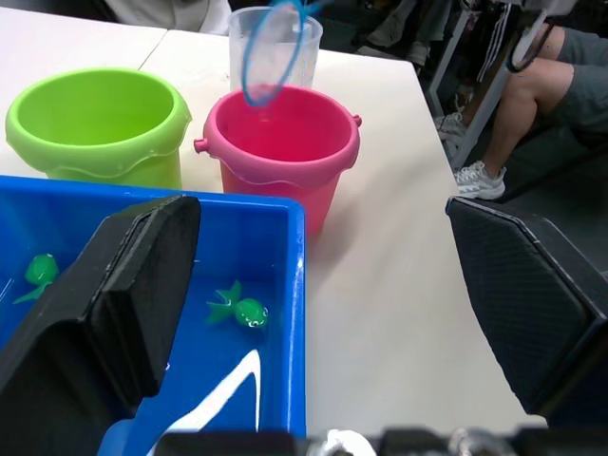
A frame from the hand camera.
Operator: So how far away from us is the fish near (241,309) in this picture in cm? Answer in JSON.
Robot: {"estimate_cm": 24.8}
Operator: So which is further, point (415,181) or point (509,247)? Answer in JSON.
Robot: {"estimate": "point (415,181)"}
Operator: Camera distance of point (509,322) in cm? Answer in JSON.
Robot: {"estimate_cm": 7.2}
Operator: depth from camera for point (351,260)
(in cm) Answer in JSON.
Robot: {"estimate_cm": 32.3}
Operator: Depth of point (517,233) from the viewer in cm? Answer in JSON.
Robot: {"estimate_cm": 7.0}
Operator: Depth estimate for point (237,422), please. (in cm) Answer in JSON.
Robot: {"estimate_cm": 20.8}
